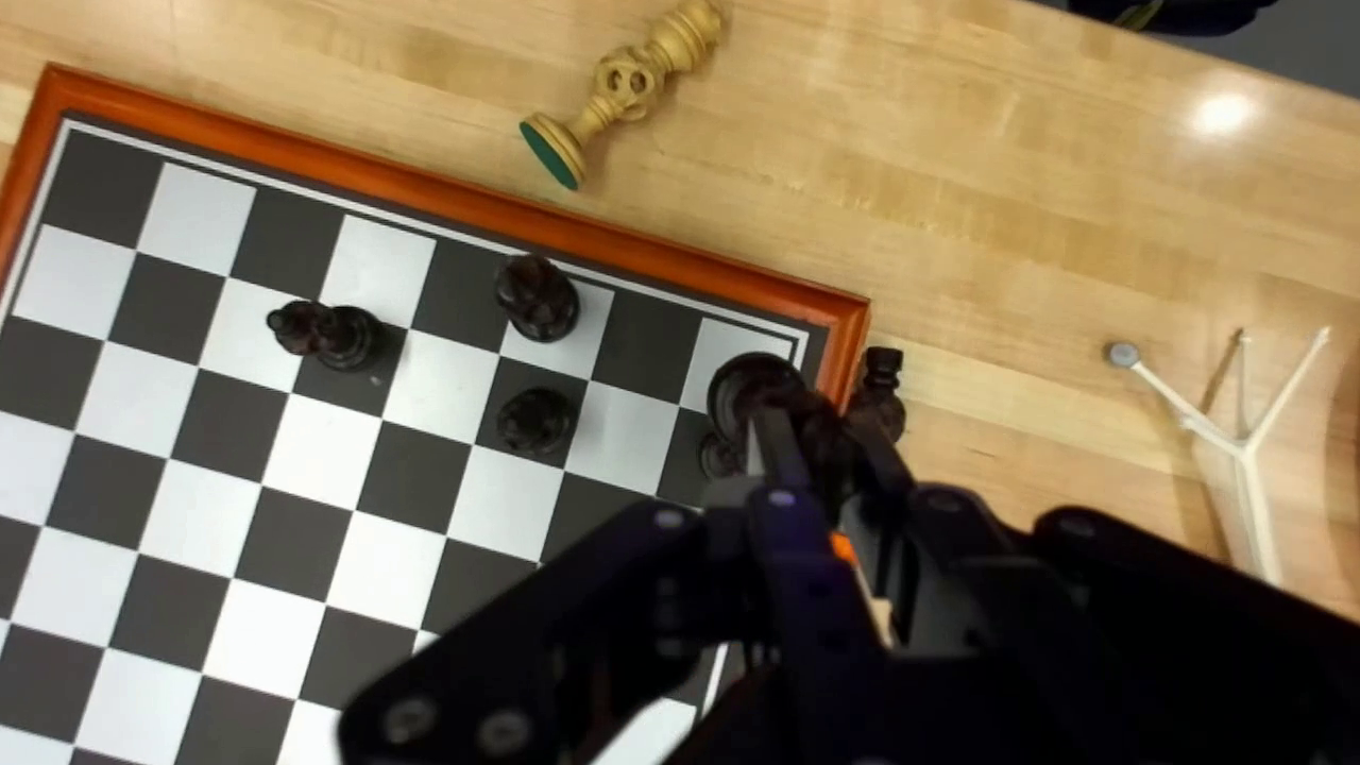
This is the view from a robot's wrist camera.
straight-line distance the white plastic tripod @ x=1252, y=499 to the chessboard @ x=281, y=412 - 418 mm.
